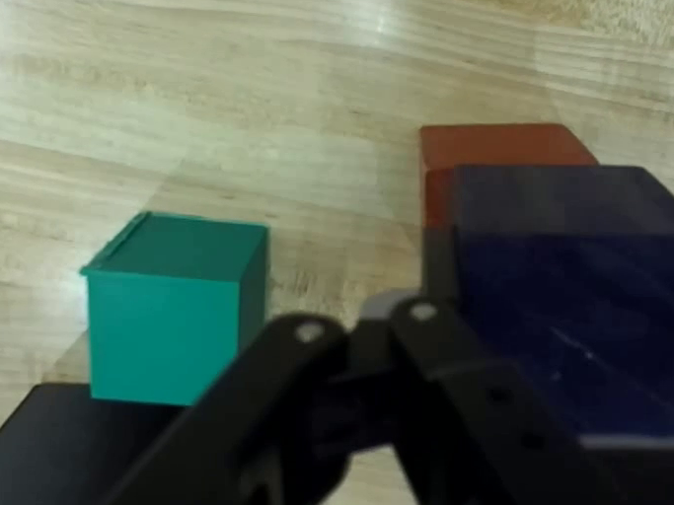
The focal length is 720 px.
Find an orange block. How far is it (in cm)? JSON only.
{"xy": [498, 145], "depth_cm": 22.4}
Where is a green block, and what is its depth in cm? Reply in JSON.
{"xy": [163, 331], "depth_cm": 21.4}
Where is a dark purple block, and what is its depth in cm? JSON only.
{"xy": [586, 312], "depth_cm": 14.1}
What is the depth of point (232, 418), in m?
0.095
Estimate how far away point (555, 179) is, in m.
0.169
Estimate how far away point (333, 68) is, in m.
0.237
